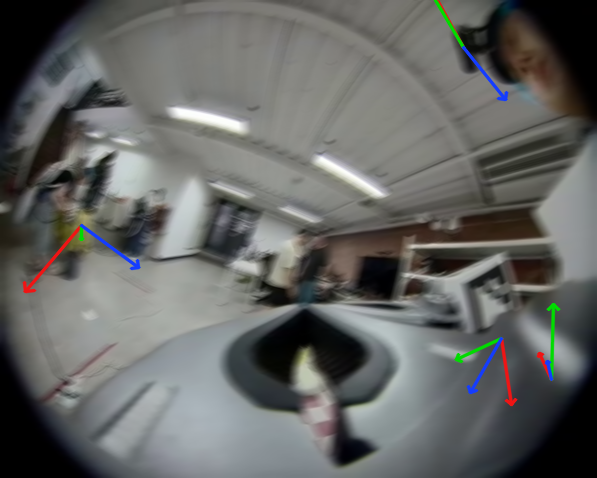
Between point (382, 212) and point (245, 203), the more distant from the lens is point (245, 203).
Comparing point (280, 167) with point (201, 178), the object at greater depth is point (201, 178).
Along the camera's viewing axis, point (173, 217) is 2.8 metres out.
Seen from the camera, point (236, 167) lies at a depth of 3.2 metres.
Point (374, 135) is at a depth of 1.4 metres.
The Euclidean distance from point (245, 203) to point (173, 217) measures 2.4 metres.
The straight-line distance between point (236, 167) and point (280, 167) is 1.3 metres.
